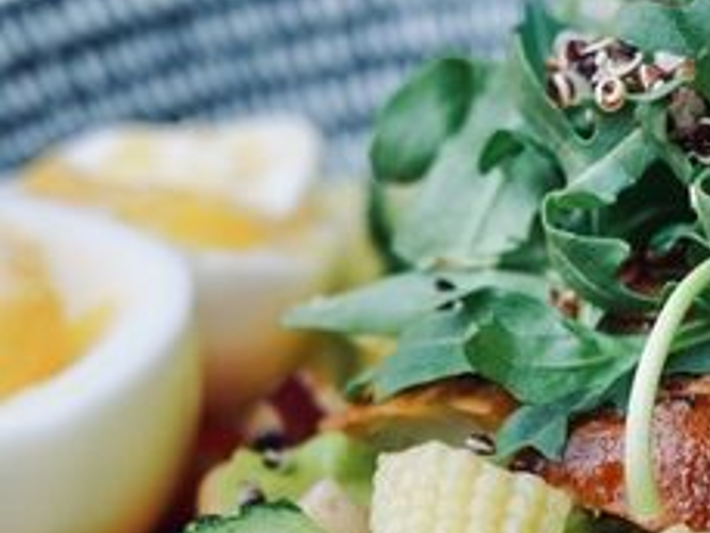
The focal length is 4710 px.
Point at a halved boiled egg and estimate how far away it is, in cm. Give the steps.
Pixel: (218, 227)
Edges: (116, 125), (302, 354)
Apparent size = √((302 - 116)² + (354 - 125)²) = 295 px
True size ≈ 3.4 cm
Distance from the camera = focal length × true size / apparent size = 4710 × 3.4 / 295 = 54.3 cm
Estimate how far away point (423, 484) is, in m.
0.456
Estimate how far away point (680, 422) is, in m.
0.463
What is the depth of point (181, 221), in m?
0.534
